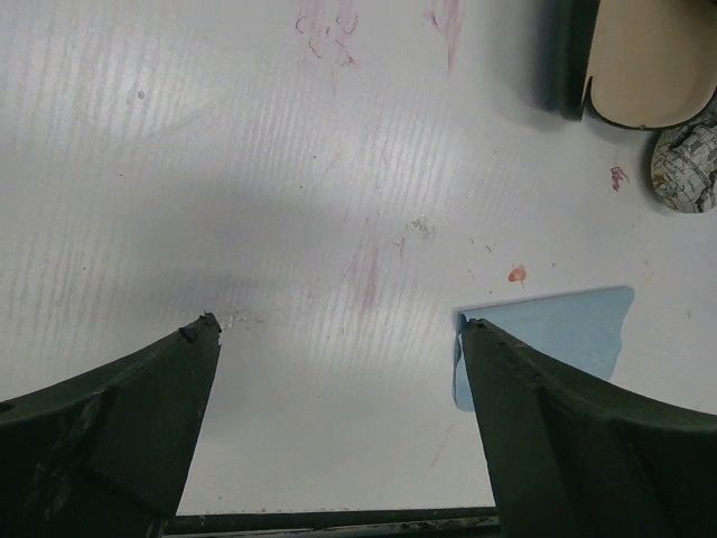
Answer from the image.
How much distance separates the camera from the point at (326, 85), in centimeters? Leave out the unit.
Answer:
19.8
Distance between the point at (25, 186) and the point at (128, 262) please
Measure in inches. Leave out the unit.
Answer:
1.8
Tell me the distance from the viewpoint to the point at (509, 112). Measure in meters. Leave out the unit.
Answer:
0.236
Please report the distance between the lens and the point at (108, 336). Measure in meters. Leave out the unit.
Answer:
0.187
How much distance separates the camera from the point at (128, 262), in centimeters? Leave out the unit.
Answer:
18.4
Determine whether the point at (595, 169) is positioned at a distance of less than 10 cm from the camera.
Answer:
No.
